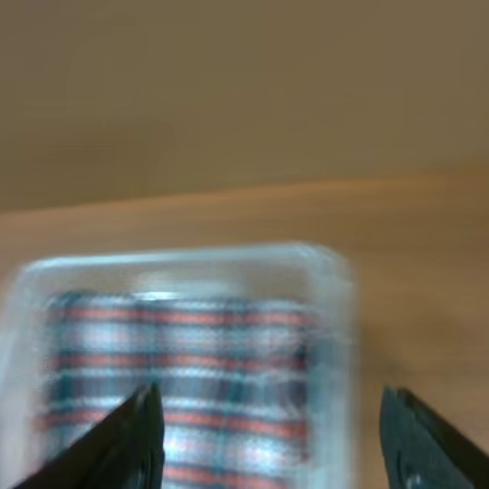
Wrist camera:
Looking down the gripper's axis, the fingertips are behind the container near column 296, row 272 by 23.6 cm.
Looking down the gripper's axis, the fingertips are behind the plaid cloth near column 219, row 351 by 21.4 cm.
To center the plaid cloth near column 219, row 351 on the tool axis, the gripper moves 5.2 cm to the left and 15.5 cm down.
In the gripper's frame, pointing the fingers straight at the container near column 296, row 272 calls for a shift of 1.0 cm to the right and 9.5 cm down.
